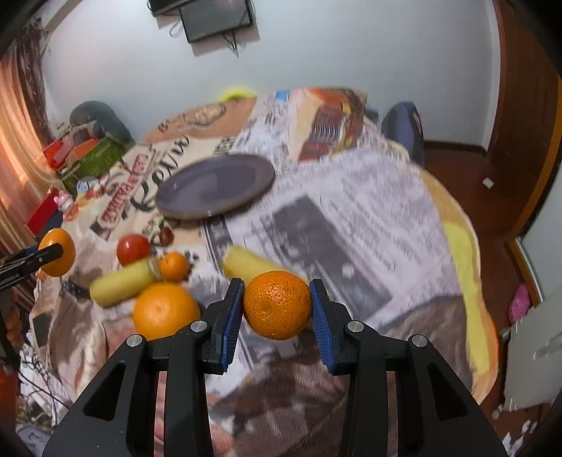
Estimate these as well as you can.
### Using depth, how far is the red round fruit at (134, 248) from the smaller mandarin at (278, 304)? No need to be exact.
22 centimeters

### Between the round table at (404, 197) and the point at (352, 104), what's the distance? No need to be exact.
37 centimeters

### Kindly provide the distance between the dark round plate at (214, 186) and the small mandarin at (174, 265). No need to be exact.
17 centimeters

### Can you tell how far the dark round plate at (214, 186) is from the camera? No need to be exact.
34 centimeters

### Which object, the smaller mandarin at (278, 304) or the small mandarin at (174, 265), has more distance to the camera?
the small mandarin

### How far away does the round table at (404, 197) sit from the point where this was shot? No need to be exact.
25 centimeters

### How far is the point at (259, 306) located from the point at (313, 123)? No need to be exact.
42 centimeters

